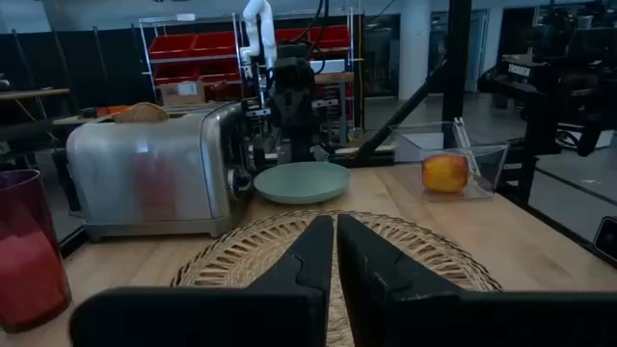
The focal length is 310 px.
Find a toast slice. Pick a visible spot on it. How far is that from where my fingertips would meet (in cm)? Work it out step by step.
Where the fingertips would meet: pixel (339, 230), depth ≈ 11.0 cm
Toast slice: pixel (142, 114), depth ≈ 47.9 cm
Forward = object depth - fingertip depth = 47.9 - 11.0 = 36.9 cm
Right of the fingertips ≈ -27.0 cm
Down from the fingertips ≈ -11.5 cm
Distance = √(forward² + right² + down²) = √(36.9² + (-27.0)² + (-11.5)²) = 47.1 cm
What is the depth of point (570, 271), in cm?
36.7
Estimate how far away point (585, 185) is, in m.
2.743
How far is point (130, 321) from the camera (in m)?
0.034
